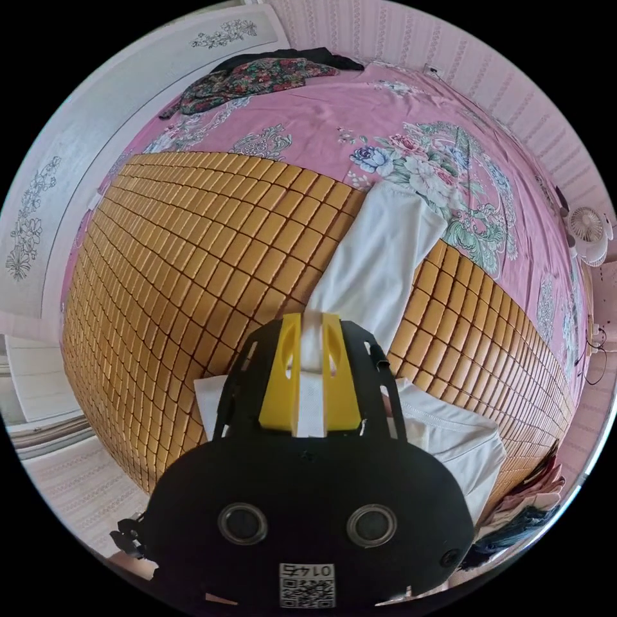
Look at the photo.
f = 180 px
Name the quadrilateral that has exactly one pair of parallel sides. It is called a trapezoid, or a trapezium in British English.
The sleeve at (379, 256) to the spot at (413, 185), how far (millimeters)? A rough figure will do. 125 mm
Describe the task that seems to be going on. A gripper is handling a white garment on a bed, apparently to fold or arrange it.
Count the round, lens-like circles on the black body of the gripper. Two circles
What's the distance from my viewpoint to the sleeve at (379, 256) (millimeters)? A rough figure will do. About 171 mm from the camera.
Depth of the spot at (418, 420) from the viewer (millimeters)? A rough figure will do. Somewhere near 151 mm.
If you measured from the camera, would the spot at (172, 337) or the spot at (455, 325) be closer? It looks like the spot at (455, 325) is nearer.
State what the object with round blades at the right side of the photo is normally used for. It is normally used to blow air around and keep people cool.
